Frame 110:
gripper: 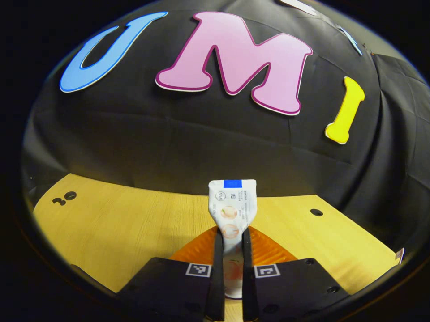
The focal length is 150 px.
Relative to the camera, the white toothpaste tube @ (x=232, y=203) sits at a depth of 12.0 centimetres.
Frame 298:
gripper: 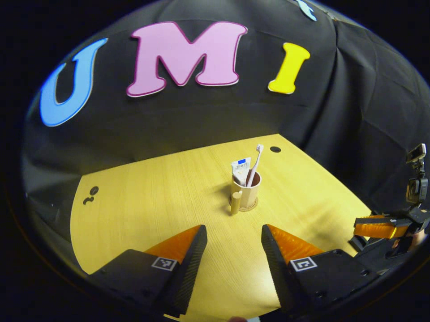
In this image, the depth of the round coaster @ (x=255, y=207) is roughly 39.7 centimetres.
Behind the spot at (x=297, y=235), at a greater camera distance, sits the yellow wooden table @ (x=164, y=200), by 11.7 centimetres.
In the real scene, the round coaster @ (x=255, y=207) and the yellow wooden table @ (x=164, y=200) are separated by 28.3 centimetres, point to point.
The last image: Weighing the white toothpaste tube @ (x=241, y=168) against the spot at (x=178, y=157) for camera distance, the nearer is the white toothpaste tube @ (x=241, y=168).
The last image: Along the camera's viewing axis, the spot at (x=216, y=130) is 58.8 centimetres out.
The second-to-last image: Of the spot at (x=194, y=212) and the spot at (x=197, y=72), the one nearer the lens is the spot at (x=197, y=72).
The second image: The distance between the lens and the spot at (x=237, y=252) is 28.7 centimetres.
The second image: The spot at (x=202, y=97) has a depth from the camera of 44.1 centimetres.
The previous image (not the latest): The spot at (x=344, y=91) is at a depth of 27.5 centimetres.
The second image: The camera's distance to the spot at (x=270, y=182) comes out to 48.0 centimetres.
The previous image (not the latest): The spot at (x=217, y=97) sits 27.9 centimetres from the camera.
